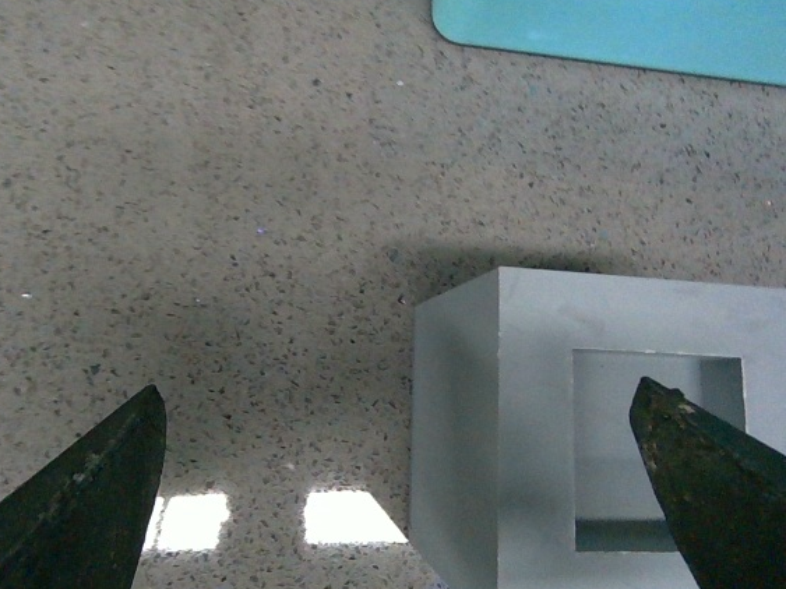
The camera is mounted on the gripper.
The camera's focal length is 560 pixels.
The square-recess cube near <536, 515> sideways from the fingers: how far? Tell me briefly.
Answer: Estimate: 0.037 m to the right.
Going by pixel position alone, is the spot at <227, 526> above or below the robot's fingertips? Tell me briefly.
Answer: The spot at <227, 526> appears below the robot's fingertips in the 2D image.
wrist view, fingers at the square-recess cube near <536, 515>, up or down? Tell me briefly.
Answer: The answer is down.
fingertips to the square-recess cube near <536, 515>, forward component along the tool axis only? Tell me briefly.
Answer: Approx. 0.010 m.
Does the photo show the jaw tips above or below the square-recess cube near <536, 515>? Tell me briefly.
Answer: In the photo, the jaw tips are above the square-recess cube near <536, 515>.
